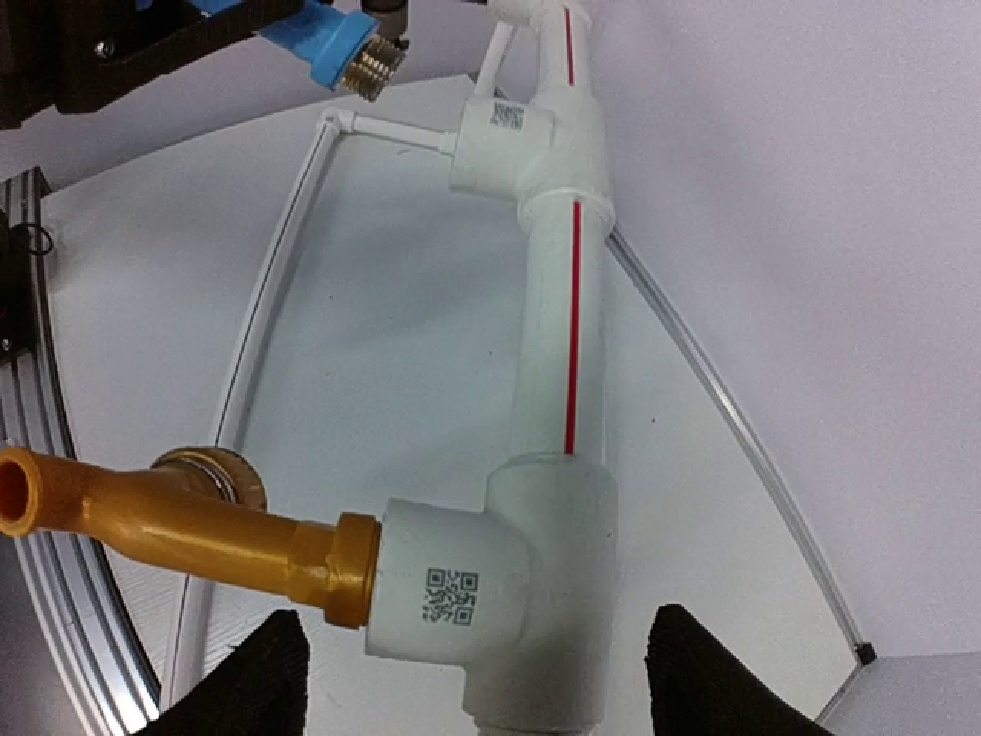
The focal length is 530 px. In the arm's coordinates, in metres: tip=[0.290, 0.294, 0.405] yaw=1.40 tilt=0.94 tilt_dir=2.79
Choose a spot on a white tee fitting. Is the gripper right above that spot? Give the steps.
White tee fitting: at (506, 597)
Spot straight below the gripper: (484, 633)
Error right in the image ≈ 0.004 m
Error up in the image ≈ 0.008 m
Image right, in the arm's axes = (cos(yaw), sin(yaw)) = (cos(1.40), sin(1.40)) = (0.170, 0.985)
Image up, in the arm's axes = (-sin(yaw), cos(yaw)) = (-0.985, 0.170)
Move = error right · image right + error up · image up = 0.004 · (0.170, 0.985) + 0.008 · (-0.985, 0.170) = (-0.007, 0.005) m
Goal = tip + move = (0.290, 0.294) + (-0.007, 0.005) = (0.283, 0.299) m
Distance to move = √((-0.007)² + 0.005²) = 0.009 m
Lined up (within 0.02 m)? 0.009 < 0.02, so yes
